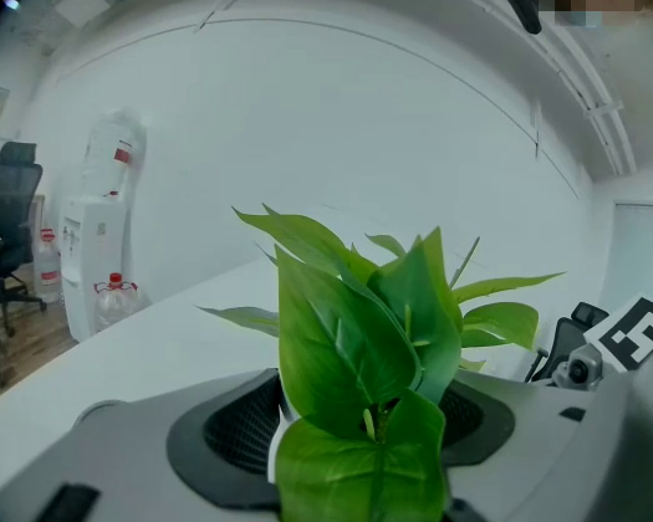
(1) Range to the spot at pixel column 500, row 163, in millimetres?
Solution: 869 millimetres
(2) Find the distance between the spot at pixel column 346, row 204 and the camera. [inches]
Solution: 34.3 inches
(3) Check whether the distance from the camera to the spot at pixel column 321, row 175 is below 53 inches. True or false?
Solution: true
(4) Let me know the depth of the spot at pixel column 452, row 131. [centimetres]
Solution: 84.3 centimetres
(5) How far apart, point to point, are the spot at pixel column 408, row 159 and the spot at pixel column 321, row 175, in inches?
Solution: 17.7 inches
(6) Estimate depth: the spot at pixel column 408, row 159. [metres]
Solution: 0.856 metres
